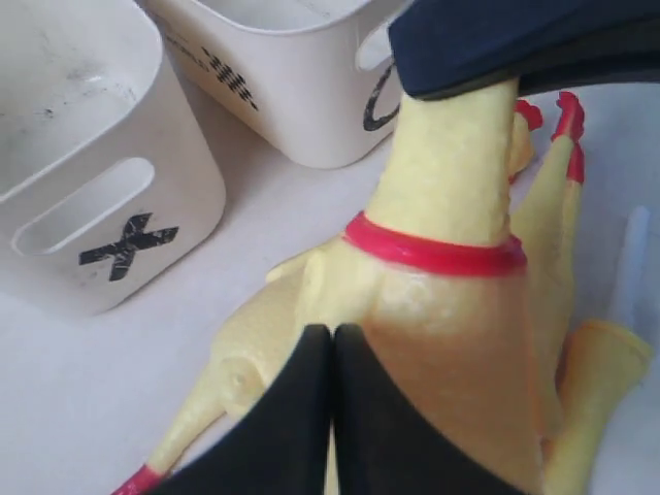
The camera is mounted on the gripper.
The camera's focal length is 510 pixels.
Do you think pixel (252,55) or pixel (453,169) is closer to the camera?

pixel (453,169)

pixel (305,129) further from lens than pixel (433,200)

yep

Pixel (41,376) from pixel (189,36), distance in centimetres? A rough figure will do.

around 25 cm

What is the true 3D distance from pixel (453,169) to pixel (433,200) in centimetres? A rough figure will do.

around 1 cm

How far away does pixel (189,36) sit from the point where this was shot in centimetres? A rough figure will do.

around 35 cm

